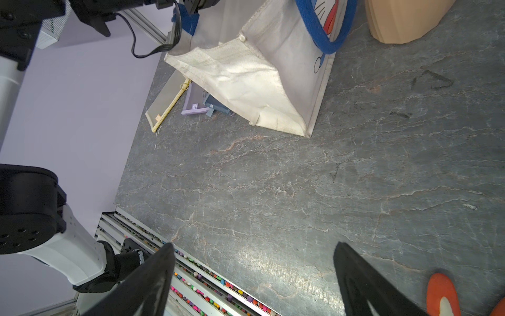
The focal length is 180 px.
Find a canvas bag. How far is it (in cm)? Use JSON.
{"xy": [255, 49], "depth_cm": 18.0}
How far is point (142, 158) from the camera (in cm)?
63.9
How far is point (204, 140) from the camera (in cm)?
50.4
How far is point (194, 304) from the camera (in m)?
0.401
